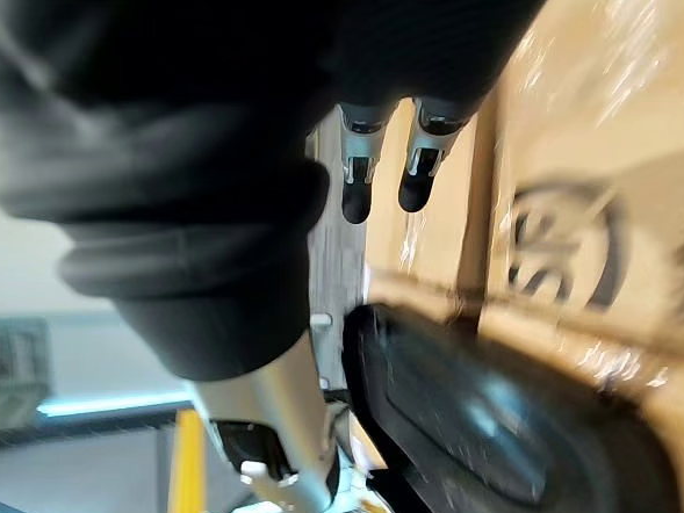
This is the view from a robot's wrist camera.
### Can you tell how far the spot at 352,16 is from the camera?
It's about 5.3 cm away.

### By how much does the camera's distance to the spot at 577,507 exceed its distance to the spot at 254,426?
My estimate is 9.8 cm.

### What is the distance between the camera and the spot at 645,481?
About 16.5 cm.

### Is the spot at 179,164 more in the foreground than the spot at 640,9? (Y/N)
Y

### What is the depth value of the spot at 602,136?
It's about 18.9 cm away.

